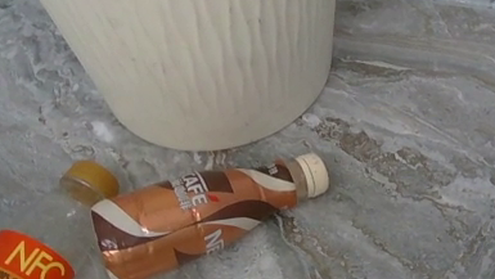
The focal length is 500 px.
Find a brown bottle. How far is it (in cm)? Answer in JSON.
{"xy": [165, 225], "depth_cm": 31.9}
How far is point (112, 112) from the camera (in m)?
0.463
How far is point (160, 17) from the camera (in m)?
0.304
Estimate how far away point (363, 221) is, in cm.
37.4
